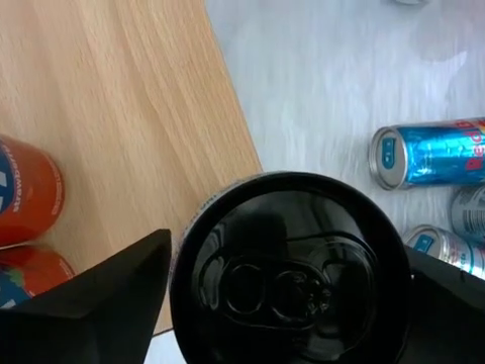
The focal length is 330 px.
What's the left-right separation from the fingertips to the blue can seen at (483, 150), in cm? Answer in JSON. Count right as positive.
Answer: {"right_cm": 17.7}
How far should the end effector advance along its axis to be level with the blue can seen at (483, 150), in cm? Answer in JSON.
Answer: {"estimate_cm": 13.7}
